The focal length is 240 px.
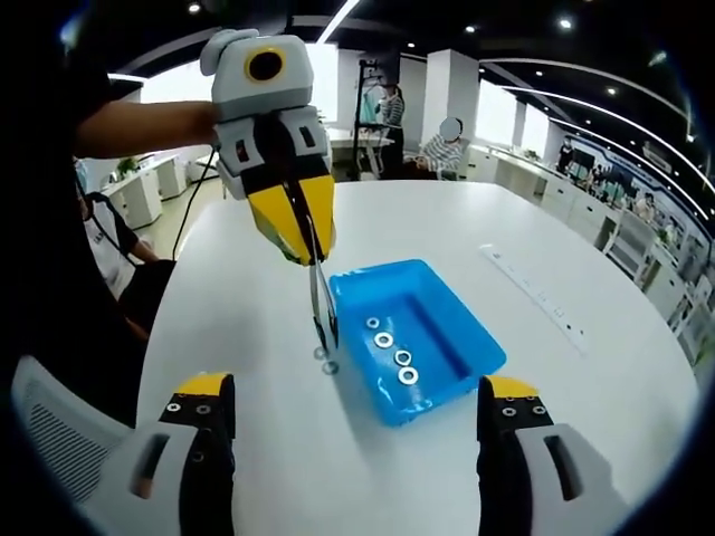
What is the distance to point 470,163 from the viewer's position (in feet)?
9.745

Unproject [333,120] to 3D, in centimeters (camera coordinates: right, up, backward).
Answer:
(-43.1, 265.3, -345.8)

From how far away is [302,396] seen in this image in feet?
0.647

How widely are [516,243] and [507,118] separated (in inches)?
216.73

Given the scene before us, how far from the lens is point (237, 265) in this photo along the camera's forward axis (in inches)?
13.95

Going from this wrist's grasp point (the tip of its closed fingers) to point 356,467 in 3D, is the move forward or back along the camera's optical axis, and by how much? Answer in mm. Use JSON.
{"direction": "forward", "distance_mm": 21}

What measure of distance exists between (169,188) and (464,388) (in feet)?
14.276

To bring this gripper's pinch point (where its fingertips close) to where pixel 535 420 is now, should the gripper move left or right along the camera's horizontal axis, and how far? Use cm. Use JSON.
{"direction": "right", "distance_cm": 6.3}

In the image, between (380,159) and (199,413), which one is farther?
(380,159)

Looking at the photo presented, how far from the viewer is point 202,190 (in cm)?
308.6

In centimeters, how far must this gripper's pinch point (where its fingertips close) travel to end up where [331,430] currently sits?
9.4

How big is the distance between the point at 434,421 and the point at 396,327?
0.388 feet

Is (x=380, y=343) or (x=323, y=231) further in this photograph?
(x=380, y=343)

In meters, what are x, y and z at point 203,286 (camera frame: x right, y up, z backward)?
(-0.238, -0.020, -0.309)

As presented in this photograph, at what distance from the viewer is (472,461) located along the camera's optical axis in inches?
5.58

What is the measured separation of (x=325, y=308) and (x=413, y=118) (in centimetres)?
441.7

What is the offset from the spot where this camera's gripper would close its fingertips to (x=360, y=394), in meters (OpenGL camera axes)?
(-0.002, -0.053, -0.078)

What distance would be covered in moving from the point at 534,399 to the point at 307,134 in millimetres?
202

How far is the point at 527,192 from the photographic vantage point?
2547mm

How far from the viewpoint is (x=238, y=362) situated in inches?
8.61

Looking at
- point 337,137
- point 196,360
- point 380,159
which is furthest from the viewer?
point 380,159

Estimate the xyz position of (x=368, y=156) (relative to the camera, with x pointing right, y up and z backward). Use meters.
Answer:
(0.096, 1.147, -2.130)

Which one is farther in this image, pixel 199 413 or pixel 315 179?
pixel 315 179

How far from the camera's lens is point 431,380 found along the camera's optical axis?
21.3cm

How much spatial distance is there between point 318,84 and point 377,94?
2500 millimetres

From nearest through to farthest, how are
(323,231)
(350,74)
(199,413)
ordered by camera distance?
(199,413) < (323,231) < (350,74)

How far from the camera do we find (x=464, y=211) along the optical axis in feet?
1.917
